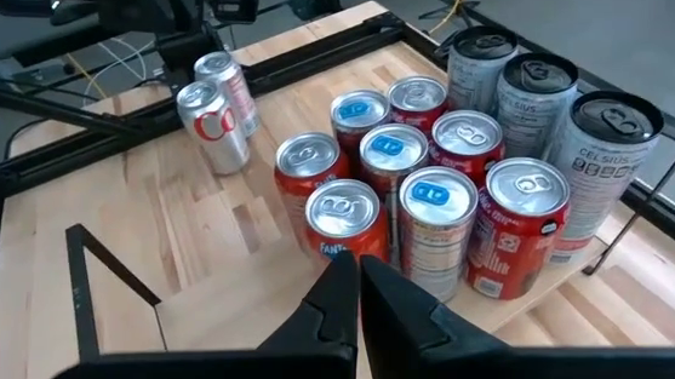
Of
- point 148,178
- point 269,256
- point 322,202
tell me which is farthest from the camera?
point 148,178

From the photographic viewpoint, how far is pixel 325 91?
0.678 m

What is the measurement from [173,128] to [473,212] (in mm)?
554

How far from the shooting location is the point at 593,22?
2249 mm

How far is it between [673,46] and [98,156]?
2579 millimetres

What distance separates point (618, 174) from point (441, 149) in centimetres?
11.9

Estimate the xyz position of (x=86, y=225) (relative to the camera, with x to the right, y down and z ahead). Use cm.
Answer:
(-35.2, 5.1, 53.8)

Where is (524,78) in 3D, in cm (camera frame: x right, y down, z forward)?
(14.5, -8.6, 30.9)

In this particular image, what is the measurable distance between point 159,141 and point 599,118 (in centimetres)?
60.6

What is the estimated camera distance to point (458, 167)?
31.2cm

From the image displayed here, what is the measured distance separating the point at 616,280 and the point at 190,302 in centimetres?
42.9

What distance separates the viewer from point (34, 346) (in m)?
0.424

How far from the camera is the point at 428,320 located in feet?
0.220

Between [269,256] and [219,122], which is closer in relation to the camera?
[269,256]

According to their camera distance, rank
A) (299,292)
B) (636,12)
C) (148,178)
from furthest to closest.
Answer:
(636,12), (148,178), (299,292)

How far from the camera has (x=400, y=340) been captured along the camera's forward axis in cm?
6.6

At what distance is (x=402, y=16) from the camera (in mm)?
2579

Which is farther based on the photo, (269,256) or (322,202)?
(269,256)

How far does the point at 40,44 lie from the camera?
2.776 feet

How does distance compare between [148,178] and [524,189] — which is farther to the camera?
[148,178]

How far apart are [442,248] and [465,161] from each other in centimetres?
7.8

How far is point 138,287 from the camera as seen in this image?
365 mm

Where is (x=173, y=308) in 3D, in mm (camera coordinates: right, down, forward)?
(-164, 119, 385)
